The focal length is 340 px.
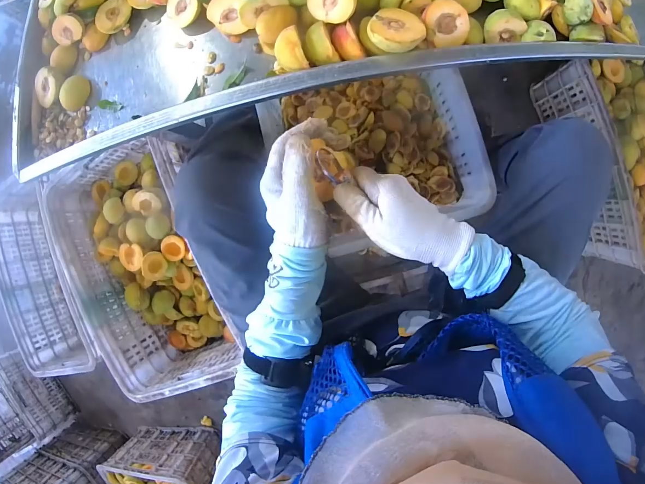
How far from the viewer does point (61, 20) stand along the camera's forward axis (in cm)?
31.6

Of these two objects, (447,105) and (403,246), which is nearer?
(403,246)

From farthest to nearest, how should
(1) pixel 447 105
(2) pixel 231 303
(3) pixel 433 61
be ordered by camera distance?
(1) pixel 447 105, (2) pixel 231 303, (3) pixel 433 61

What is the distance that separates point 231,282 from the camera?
0.409 m

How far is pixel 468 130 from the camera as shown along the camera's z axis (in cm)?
50.1

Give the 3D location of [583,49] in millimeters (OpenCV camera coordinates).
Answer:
(360, -248, 298)

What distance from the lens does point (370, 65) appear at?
335 millimetres

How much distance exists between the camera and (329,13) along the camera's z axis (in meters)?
0.312

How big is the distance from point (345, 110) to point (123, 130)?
0.408 m

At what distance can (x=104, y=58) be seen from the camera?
0.394 m

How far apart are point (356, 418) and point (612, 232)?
0.746m

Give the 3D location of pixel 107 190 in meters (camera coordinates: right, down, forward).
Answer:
(-0.520, -0.109, 0.687)

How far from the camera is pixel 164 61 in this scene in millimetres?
389

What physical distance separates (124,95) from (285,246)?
1.128 feet

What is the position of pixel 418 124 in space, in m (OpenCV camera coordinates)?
(0.189, -0.226, 0.612)

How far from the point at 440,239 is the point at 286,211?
0.459 feet

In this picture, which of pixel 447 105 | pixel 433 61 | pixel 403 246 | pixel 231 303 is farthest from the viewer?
pixel 447 105

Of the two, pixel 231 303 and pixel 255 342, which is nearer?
pixel 255 342

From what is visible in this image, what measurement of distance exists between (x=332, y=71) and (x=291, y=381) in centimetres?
34.4

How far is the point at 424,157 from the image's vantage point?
23.88 inches

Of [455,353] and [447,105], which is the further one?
[447,105]

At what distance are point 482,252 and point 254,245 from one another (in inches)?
9.86

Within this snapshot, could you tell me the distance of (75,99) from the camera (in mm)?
391
